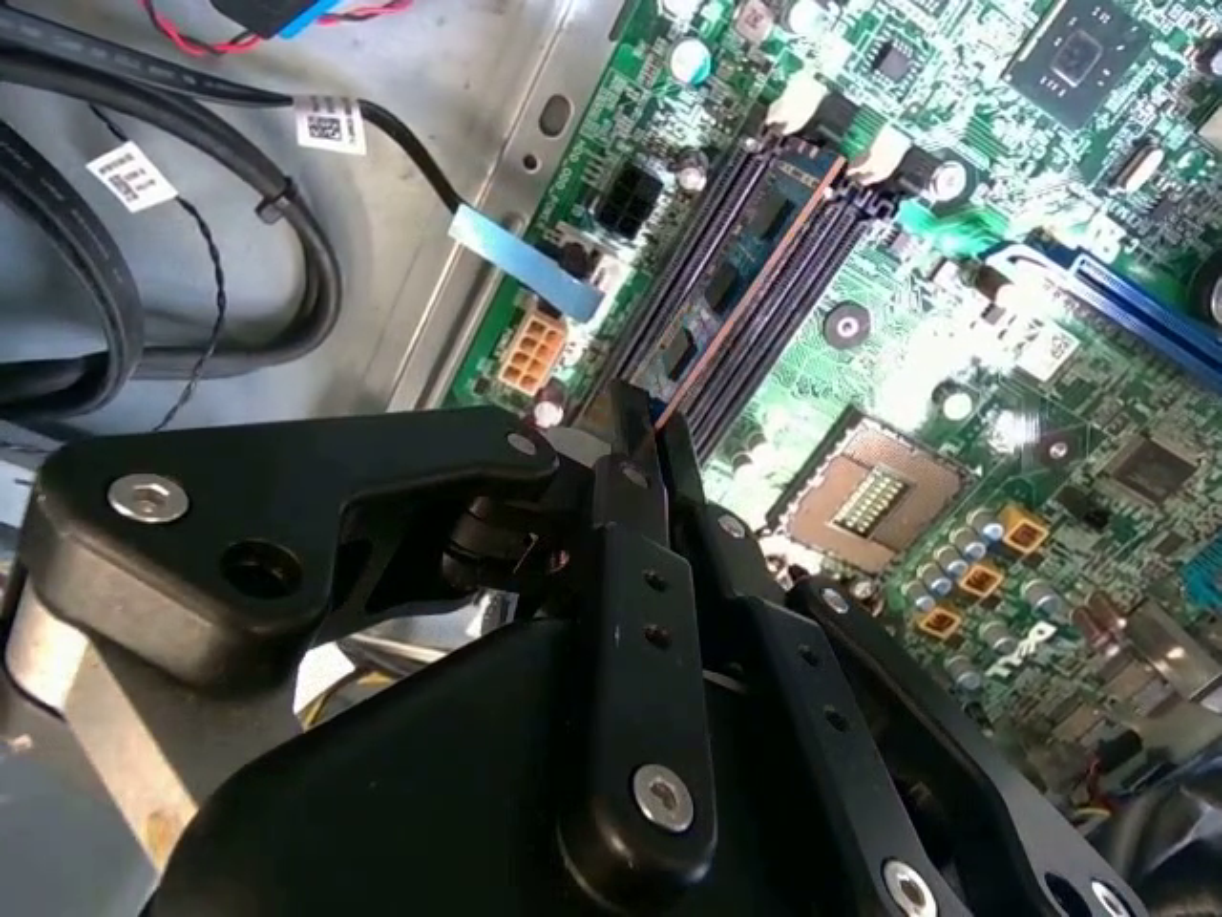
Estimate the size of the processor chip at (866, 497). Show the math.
Actual size ~ 4.0 cm
Edges: (826, 555), (908, 440)
Size in the image = sqrt((908 - 826)**2 + (555 - 440)**2) = 141 px
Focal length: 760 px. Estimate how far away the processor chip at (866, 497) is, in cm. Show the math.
Depth = focal length * actual size / size in the image = 760 * 4.0 / 141 = 21.6 cm
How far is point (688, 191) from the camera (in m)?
0.165
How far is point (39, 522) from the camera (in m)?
0.064
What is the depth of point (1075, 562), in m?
0.228
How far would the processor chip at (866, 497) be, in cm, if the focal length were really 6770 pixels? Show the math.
Depth = focal length * actual size / size in the image = 6770 * 4.0 / 141 = 192.1 cm
